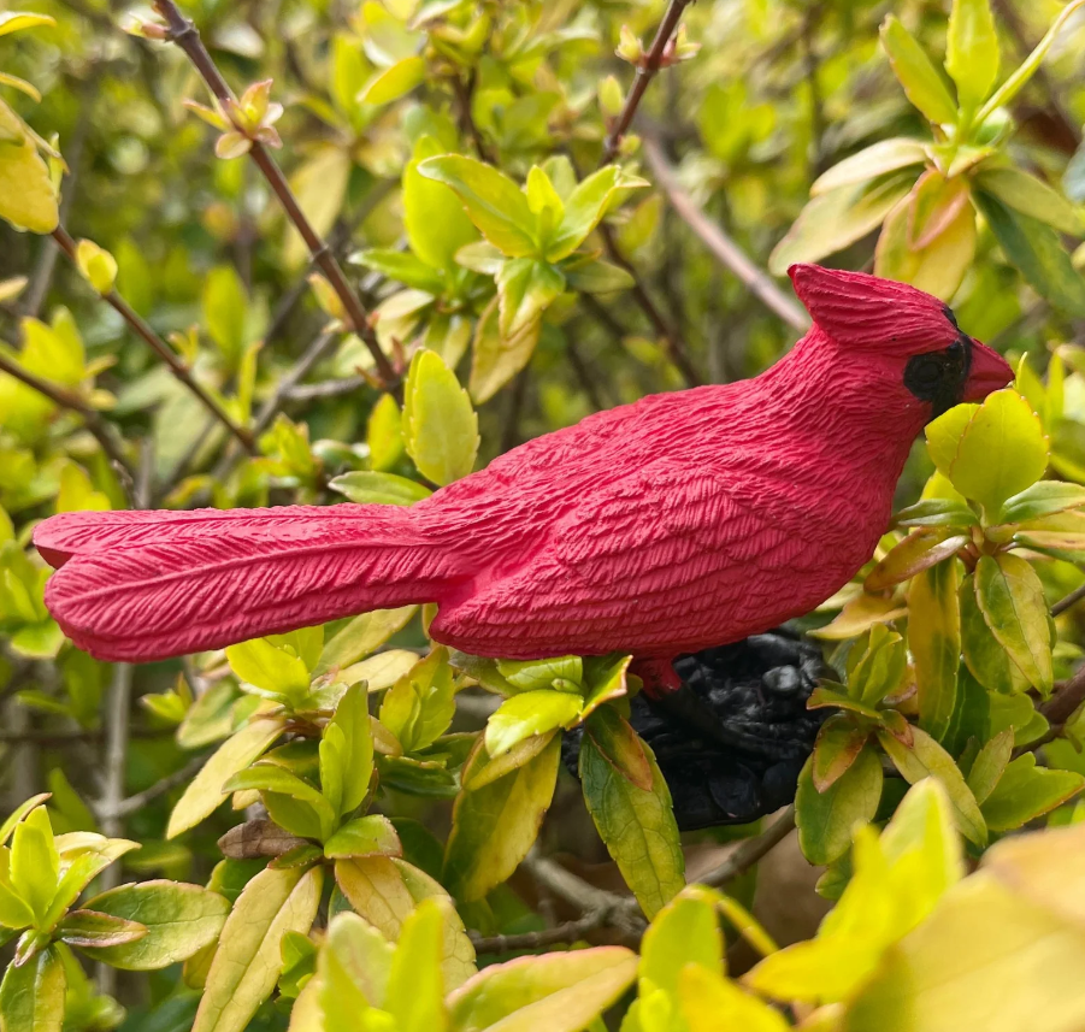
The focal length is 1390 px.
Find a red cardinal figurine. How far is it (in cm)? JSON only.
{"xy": [576, 518], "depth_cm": 25.7}
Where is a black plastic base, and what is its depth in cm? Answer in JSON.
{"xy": [732, 727], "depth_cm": 29.5}
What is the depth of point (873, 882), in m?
0.180
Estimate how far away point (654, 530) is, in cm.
25.3
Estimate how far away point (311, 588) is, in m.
0.242
